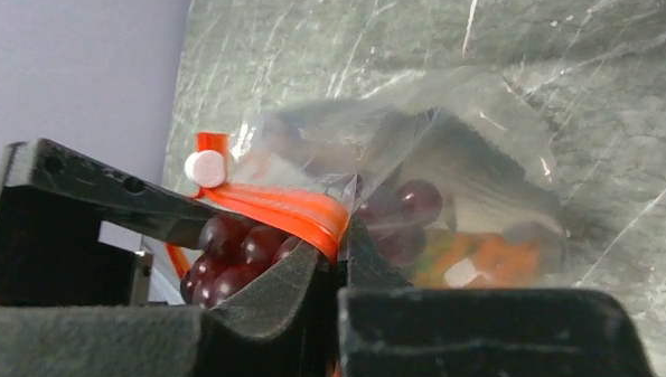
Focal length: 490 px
[request] Which of these is closer to the viewer: the spot at <22, 104> or the spot at <439, 33>?
[reply] The spot at <439, 33> is nearer.
[request] Which of these is closer to the viewer: the spot at <78, 135> or the spot at <624, 235>?
[reply] The spot at <624, 235> is nearer.
[request] Which of these is closer to the viewer: the spot at <83, 342> or the spot at <44, 238>?
[reply] The spot at <83, 342> is nearer.
[request] Is the spot at <66, 118> in excess of 1100 mm from the lens?
[reply] No.
[request] Q: distance between the spot at <83, 342> and the spot at <624, 235> in mm?
[reply] I get 328 mm.
